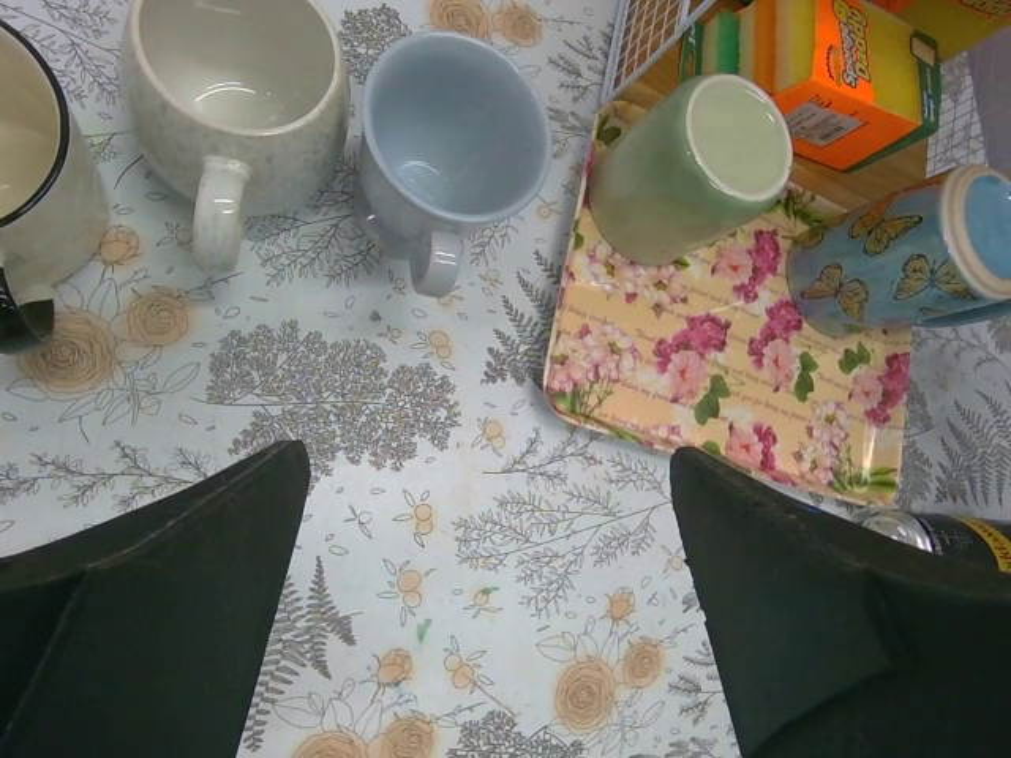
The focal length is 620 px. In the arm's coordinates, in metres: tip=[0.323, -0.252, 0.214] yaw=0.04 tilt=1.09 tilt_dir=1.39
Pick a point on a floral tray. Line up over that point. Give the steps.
Floral tray: at (692, 351)
Going straight down, the gripper lands at: (344, 475)
Gap right in the picture ≈ 0.220 m
Gap up in the picture ≈ 0.084 m
Picture right, in the arm's axes = (cos(yaw), sin(yaw)) = (cos(0.04), sin(0.04)) = (0.999, 0.040)
Picture up, in the arm's axes = (-sin(yaw), cos(yaw)) = (-0.040, 0.999)
Move = gap right * picture right + gap up * picture up = 0.220 * (0.999, 0.040) + 0.084 * (-0.040, 0.999) = (0.216, 0.093) m
New position = tip + move = (0.323, -0.252) + (0.216, 0.093) = (0.539, -0.159) m
Length of the move = sqrt(0.216^2 + 0.093^2) = 0.235 m
Lined up already (within 0.02 m)? 0.235 >= 0.02, so no
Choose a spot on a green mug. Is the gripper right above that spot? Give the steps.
Green mug: at (700, 166)
Going straight down, the gripper lands at: (344, 475)
Gap right in the picture ≈ 0.152 m
Gap up in the picture ≈ 0.156 m
Picture right, in the arm's axes = (cos(yaw), sin(yaw)) = (cos(0.04), sin(0.04)) = (0.999, 0.040)
Picture up, in the arm's axes = (-sin(yaw), cos(yaw)) = (-0.040, 0.999)
Move = gap right * picture right + gap up * picture up = 0.152 * (0.999, 0.040) + 0.156 * (-0.040, 0.999) = (0.146, 0.162) m
New position = tip + move = (0.323, -0.252) + (0.146, 0.162) = (0.469, -0.090) m
Length of the move = sqrt(0.146^2 + 0.162^2) = 0.218 m
Lined up (within 0.02 m)? 0.218 >= 0.02, so no
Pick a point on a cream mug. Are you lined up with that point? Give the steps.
Cream mug: at (237, 87)
Going straight down, the gripper lands at: (344, 475)
Gap right in the picture ≈ -0.068 m
Gap up in the picture ≈ 0.201 m
Picture right, in the arm's axes = (cos(yaw), sin(yaw)) = (cos(0.04), sin(0.04)) = (0.999, 0.040)
Picture up, in the arm's axes = (-sin(yaw), cos(yaw)) = (-0.040, 0.999)
Move = gap right * picture right + gap up * picture up = -0.068 * (0.999, 0.040) + 0.201 * (-0.040, 0.999) = (-0.076, 0.198) m
New position = tip + move = (0.323, -0.252) + (-0.076, 0.198) = (0.247, -0.054) m
Length of the move = sqrt((-0.076)^2 + 0.198^2) = 0.212 m
Lined up (within 0.02 m)? 0.212 >= 0.02, so no
